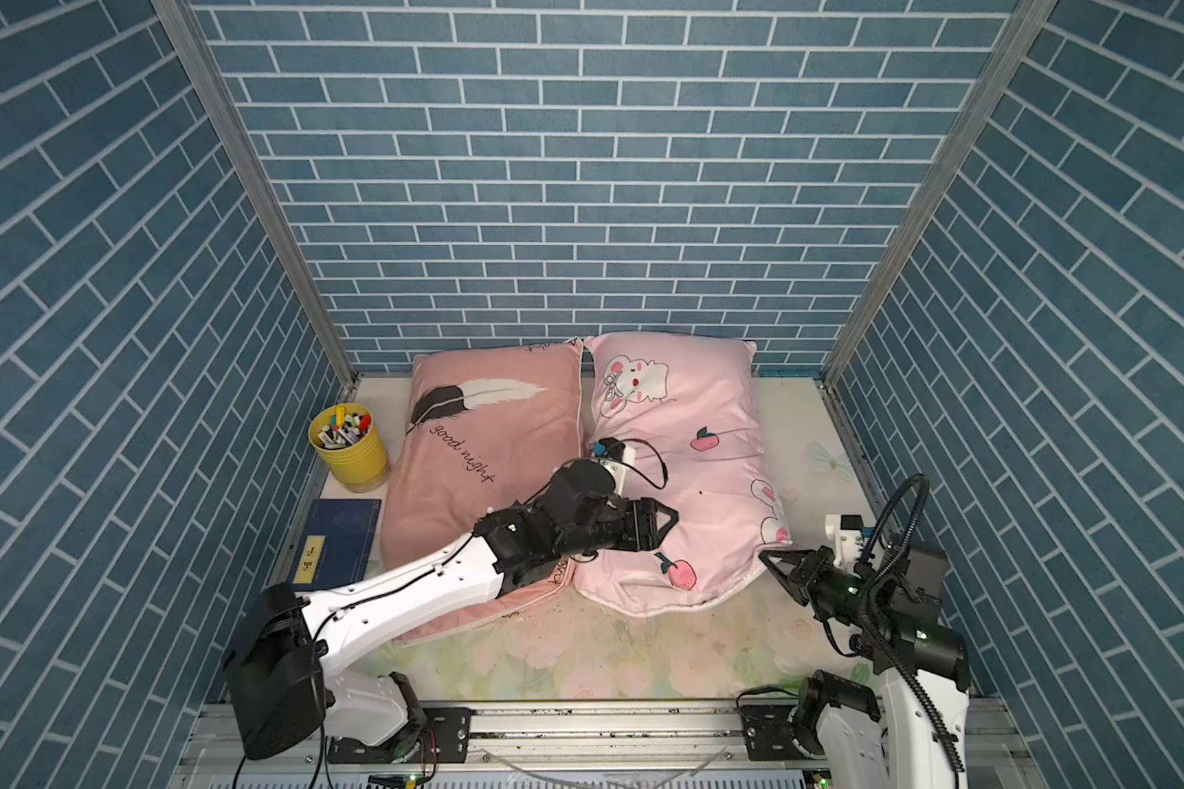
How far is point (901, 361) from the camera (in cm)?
101.3
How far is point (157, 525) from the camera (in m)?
0.688
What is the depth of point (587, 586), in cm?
86.2
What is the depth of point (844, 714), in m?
0.636
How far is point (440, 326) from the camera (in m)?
1.171
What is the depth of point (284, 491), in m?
1.007
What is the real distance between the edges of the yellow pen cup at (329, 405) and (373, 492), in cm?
19.2
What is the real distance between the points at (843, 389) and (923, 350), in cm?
28.7
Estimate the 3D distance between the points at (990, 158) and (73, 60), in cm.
125.1
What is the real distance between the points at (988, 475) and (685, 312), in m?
0.617
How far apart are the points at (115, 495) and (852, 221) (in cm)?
124.7
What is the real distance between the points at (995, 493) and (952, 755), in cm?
49.8
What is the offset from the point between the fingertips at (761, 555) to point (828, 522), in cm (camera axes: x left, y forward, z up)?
-8.6, -2.9, 5.5
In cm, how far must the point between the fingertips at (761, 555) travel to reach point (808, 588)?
10.9
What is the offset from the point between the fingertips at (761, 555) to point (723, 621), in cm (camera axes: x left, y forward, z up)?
2.5, 10.1, -13.8
